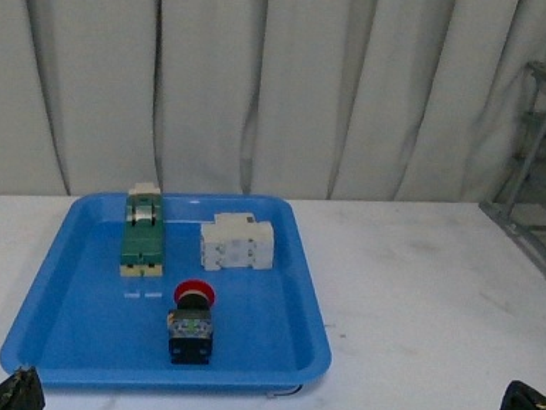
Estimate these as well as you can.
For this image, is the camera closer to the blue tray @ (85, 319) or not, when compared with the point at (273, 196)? yep
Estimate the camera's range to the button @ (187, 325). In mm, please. Depth: 470 millimeters.
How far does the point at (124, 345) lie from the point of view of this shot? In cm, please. Roughly 48.7 centimeters.
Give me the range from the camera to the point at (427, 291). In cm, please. About 60.8 centimeters.
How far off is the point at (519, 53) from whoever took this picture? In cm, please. Close to 69.9 centimeters.
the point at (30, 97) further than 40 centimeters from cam yep
